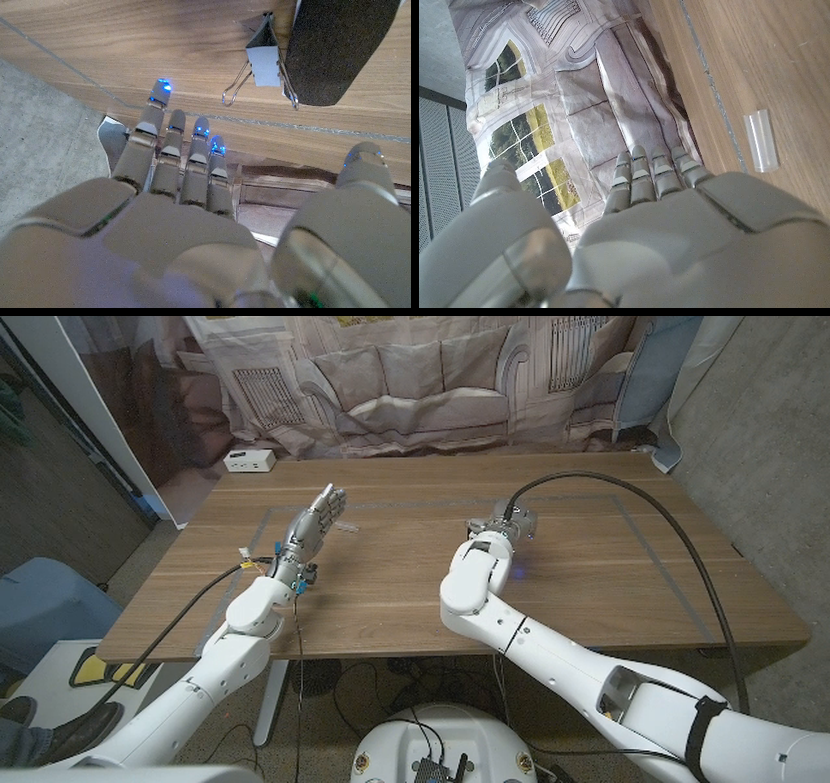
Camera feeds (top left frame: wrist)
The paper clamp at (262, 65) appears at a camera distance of 166 millimeters.
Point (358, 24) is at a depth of 110 millimeters.
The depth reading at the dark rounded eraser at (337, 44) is 123 millimeters.
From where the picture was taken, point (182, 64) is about 260 millimeters away.
